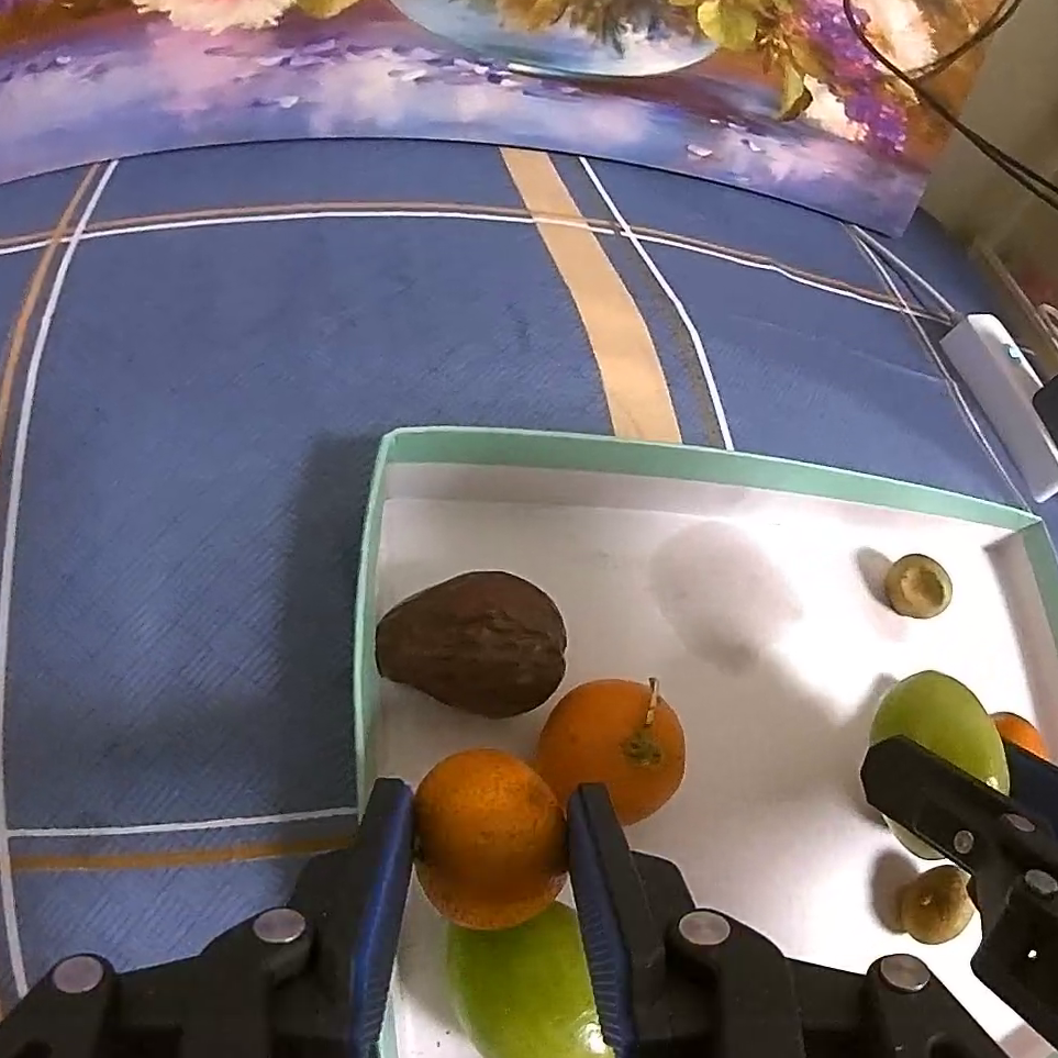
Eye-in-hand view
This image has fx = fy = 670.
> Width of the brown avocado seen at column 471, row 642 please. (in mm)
About 42 millimeters
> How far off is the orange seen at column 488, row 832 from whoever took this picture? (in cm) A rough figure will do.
About 11 centimeters
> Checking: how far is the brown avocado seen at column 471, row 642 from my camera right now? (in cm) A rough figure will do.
About 15 centimeters
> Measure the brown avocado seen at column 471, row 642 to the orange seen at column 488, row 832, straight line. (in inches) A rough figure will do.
About 2 inches
